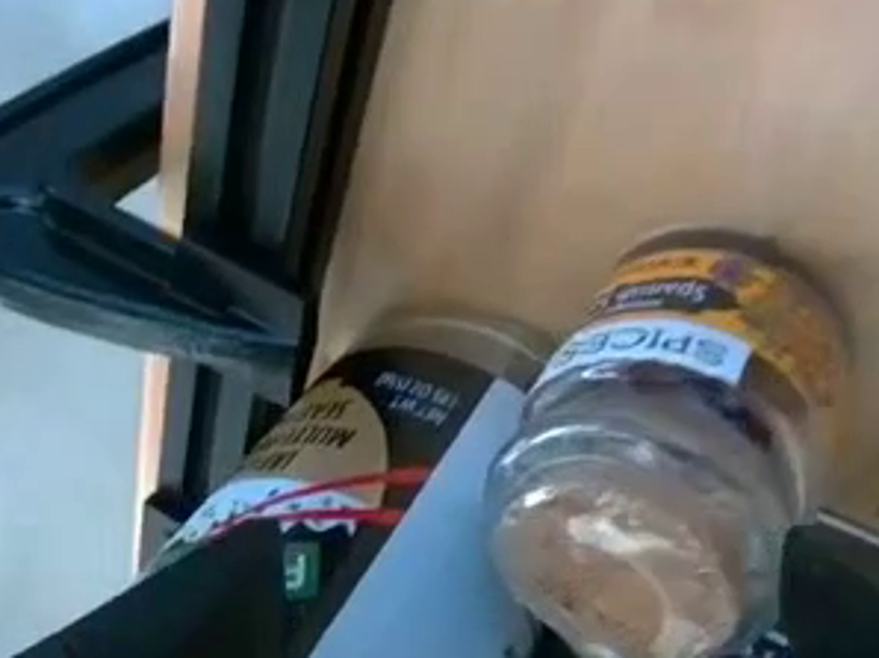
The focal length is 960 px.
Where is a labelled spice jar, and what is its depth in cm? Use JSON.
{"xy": [662, 467], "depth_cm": 11.2}
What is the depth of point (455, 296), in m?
0.173
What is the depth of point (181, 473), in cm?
21.3
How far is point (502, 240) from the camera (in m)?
0.161
